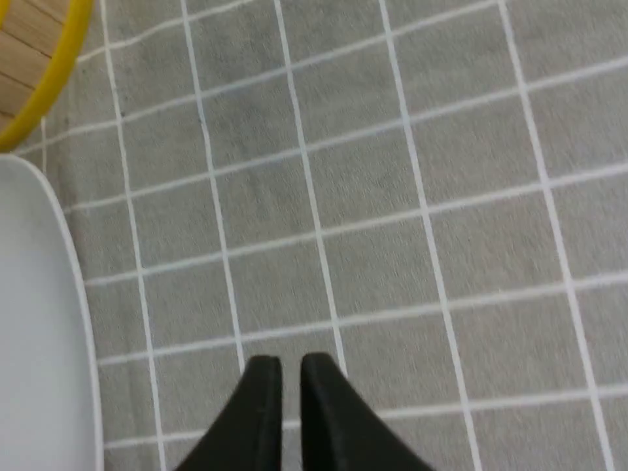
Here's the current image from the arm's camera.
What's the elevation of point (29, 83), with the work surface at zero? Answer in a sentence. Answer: It's 2.1 centimetres up.
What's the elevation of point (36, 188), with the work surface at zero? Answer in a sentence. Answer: Its height is 2.5 centimetres.
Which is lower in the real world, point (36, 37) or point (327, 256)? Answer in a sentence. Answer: It's point (327, 256).
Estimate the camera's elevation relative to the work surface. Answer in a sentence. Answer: It's 27.3 centimetres up.
